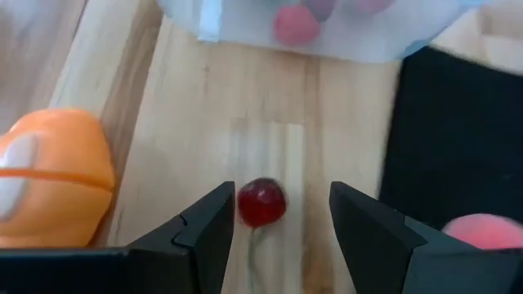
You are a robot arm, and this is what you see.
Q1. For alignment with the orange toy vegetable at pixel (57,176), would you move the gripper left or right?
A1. left

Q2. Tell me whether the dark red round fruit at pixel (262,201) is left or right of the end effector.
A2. left

